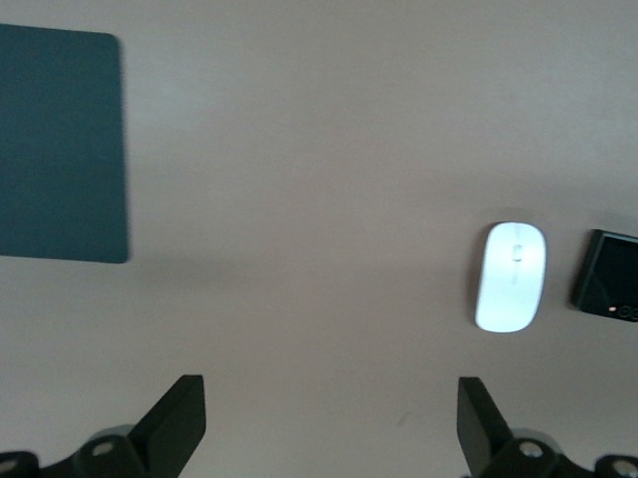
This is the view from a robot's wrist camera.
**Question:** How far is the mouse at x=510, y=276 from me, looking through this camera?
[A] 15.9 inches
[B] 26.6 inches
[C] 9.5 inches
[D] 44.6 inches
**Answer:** A

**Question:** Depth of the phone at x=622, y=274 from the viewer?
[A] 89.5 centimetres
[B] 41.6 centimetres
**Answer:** B

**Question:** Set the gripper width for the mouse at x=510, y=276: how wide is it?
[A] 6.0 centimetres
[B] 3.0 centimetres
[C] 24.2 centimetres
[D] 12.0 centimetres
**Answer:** A

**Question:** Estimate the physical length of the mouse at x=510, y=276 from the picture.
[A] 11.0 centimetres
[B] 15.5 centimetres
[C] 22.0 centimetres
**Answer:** A

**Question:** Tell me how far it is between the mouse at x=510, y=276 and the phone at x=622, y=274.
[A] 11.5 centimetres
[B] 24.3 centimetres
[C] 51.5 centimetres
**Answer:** A

